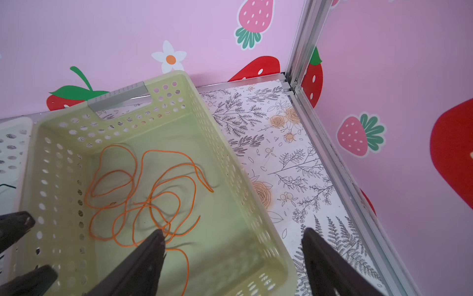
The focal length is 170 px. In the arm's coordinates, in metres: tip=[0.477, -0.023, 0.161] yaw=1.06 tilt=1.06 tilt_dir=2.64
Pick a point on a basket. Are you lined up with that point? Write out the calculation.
Basket: at (240, 262)
Spot straight below the gripper: (233, 252)
Offset right in the picture ≈ 0.008 m
Offset up in the picture ≈ -0.010 m
Picture right, in the arm's axes = (cos(yaw), sin(yaw)) = (cos(1.06), sin(1.06)) = (0.489, 0.872)
Picture up, in the arm's axes = (-sin(yaw), cos(yaw)) = (-0.872, 0.489)
Move = offset right * picture right + offset up * picture up = 0.008 * (0.489, 0.872) + (-0.010) * (-0.872, 0.489) = (0.013, 0.002) m
New position = tip + move = (0.477, -0.023) + (0.013, 0.002) = (0.490, -0.021) m
Distance to move = sqrt(0.013^2 + 0.002^2) = 0.013 m
Lined up (within 0.02 m)? 0.013 < 0.02, so yes
